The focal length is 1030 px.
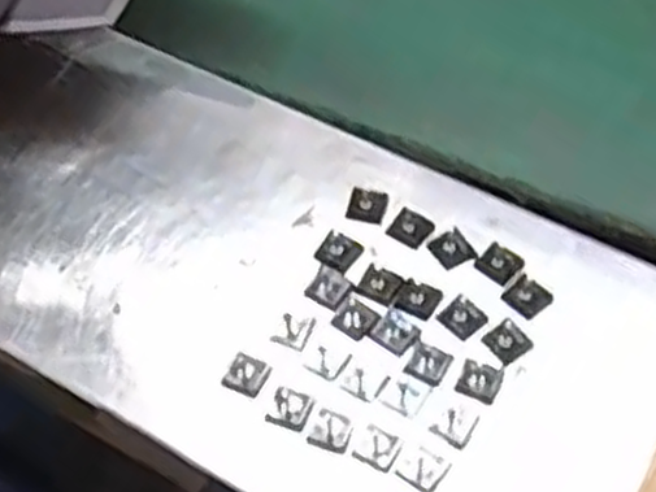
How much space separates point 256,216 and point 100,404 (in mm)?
124

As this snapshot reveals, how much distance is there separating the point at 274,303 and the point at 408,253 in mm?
72

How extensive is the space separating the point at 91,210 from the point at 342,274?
0.14m

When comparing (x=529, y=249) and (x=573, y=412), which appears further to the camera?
(x=529, y=249)

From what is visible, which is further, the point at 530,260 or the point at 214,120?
the point at 214,120

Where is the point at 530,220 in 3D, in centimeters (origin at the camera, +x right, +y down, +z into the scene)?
(10.2, -1.3, 52.2)

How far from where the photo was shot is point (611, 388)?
1.527ft

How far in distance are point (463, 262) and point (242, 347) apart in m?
0.12

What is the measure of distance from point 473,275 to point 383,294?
0.04 meters

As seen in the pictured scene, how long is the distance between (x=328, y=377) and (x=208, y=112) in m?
0.18

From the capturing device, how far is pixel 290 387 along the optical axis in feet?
1.53

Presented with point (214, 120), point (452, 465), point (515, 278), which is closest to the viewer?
point (452, 465)

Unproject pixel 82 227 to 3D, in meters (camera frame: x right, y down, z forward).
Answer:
(-0.127, -0.009, 0.532)

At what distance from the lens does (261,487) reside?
445mm

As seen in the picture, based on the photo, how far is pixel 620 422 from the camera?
0.46 metres

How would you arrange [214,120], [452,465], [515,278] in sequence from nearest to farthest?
[452,465] < [515,278] < [214,120]

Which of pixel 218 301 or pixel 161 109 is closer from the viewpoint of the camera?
pixel 218 301

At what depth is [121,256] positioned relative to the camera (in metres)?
0.52

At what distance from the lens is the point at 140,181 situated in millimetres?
549

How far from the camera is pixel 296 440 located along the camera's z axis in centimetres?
45.6

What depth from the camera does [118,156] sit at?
1.836ft

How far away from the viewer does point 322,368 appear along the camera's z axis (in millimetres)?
472

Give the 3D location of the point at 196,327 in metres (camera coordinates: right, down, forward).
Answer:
(-0.062, 0.039, 0.489)
